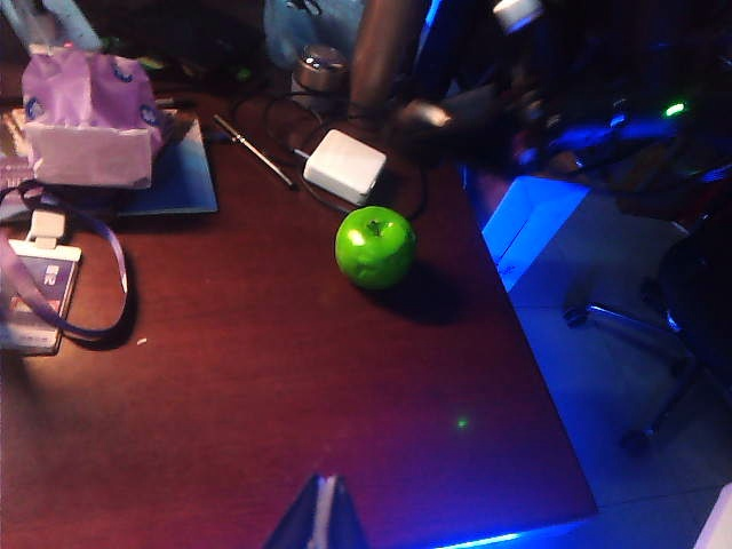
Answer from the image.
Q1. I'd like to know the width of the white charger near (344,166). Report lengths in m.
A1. That'd be about 0.079 m.

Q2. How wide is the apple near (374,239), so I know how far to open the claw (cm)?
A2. That'd be about 7.8 cm.

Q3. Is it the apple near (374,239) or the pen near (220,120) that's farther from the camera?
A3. The pen is farther.

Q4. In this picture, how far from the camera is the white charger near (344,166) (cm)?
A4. It's about 60.5 cm away.

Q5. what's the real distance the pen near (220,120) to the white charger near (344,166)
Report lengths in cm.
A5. Somewhere around 16.5 cm.

